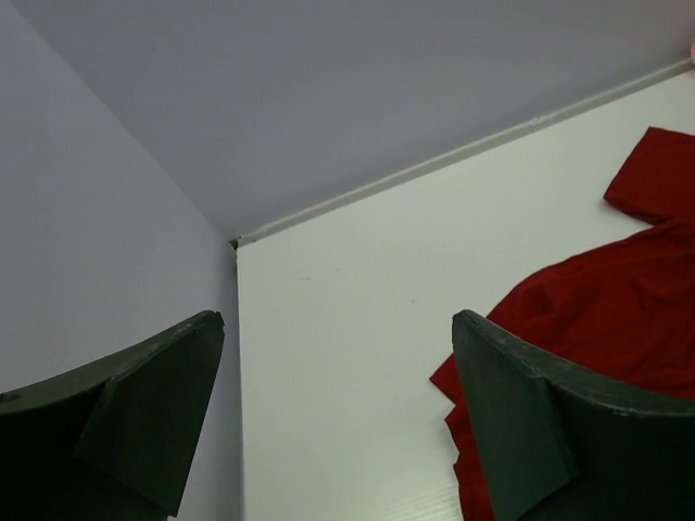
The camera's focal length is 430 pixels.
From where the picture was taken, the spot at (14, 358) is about 13.9 in away.
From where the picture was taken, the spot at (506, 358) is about 3.9 in away.
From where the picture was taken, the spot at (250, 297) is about 28.7 in away.
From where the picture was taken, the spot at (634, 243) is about 21.5 in away.
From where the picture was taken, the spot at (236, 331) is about 27.8 in away.
